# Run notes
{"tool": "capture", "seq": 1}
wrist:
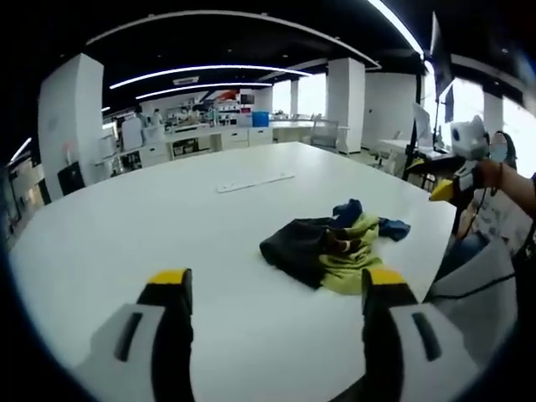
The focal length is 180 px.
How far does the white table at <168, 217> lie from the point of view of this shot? 42.4 cm
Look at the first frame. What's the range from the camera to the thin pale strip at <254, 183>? 62.4 cm
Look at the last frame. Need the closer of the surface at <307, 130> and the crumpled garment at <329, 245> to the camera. the crumpled garment at <329, 245>
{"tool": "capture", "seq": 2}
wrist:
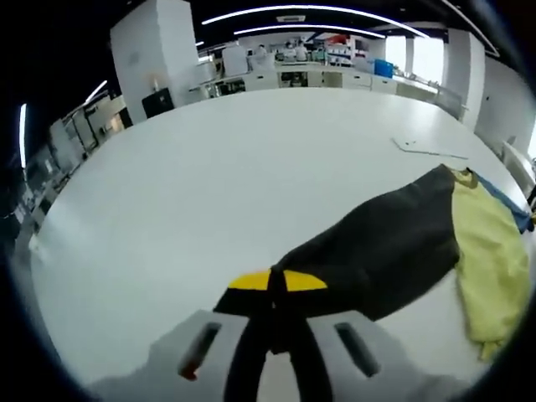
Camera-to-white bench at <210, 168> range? 30.5 cm
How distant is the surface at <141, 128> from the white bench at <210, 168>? 82.7 cm
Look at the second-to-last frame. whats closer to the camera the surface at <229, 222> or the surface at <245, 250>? the surface at <245, 250>
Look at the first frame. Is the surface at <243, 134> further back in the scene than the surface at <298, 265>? yep
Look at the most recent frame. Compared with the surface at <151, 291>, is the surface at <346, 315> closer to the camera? yep
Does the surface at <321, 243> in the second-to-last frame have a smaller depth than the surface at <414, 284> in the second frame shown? nope
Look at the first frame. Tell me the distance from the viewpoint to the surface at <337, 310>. 21.0 cm
